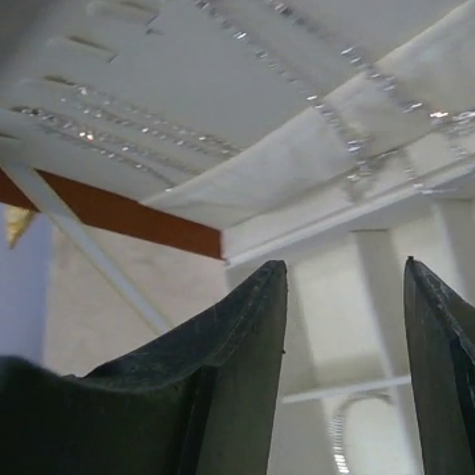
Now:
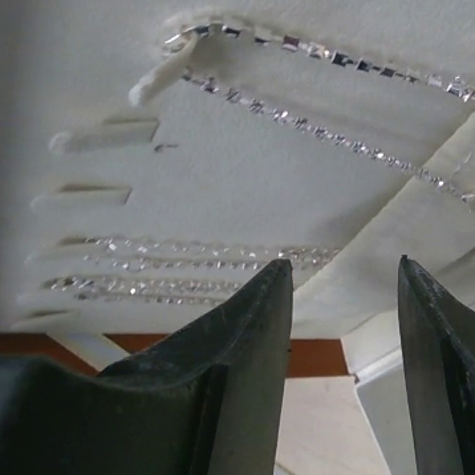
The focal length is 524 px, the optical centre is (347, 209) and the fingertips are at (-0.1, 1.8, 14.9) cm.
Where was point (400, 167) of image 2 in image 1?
[305, 96]
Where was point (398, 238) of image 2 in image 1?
[290, 148]
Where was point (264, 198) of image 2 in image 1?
[207, 90]
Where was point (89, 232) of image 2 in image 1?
[70, 77]
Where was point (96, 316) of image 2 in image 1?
[38, 150]
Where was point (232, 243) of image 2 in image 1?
[171, 119]
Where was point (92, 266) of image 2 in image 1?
[59, 104]
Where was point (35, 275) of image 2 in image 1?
[12, 97]
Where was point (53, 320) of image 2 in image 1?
[3, 142]
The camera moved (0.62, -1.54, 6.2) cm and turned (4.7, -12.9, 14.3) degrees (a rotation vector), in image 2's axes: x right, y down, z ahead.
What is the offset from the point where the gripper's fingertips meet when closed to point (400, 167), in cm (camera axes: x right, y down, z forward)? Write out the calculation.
Match in image 1: (305, 96)
Lens distortion: small
Corrected for the turn = (305, 96) rotated by (-4.7, 12.9, -14.3) degrees = (401, 139)
Shift in y = 139 - 167 = -28 px
Pixels from centre = 139 - 209 = -70 px
Depth = (focal length · move down - pixels from centre · move ahead) / shift = (524 · (-1.54) - (-70) · 6.2) / (-28) = (-806.96 - (-434)) / (-28) = -372.96 / (-28) = 13.3 cm
Right of the camera = (x - centre x) · depth / focal length = (400 - 347) · 13.3 / 524 = 1.3 cm
Down from the camera = (y - centre y) · depth / focal length = (167 - 209) · 13.3 / 524 = -1.1 cm
From the fingertips = (right, down, depth) - fingertips = (1.3, -1.1, 13.3) - (-0.1, 1.8, 14.9) = (1.4, -2.9, -1.6) cm
Between the fingers? no
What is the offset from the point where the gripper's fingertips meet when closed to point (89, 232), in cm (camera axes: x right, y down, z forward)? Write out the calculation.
Match in image 1: (70, 77)
Lens distortion: small
Corrected for the turn = (70, 77) rotated by (-4.7, 12.9, -14.3) degrees = (192, 182)
Shift in x = 192 - 89 = 103 px
Pixels from centre = 192 - 347 = -155 px
Depth = (focal length · move right - pixels from centre · move ahead) / shift = (524 · 0.62 - (-155) · 6.2) / 103 = (324.88 - (-961)) / 103 = 1285.88 / 103 = 12.5 cm
Right of the camera = (x - centre x) · depth / focal length = (89 - 347) · 12.5 / 524 = -6.2 cm
Down from the camera = (y - centre y) · depth / focal length = (232 - 209) · 12.5 / 524 = 0.5 cm
From the fingertips = (right, down, depth) - fingertips = (-6.2, 0.5, 12.5) - (-0.1, 1.8, 14.9) = (-6.1, -1.3, -2.4) cm
Between the fingers? no
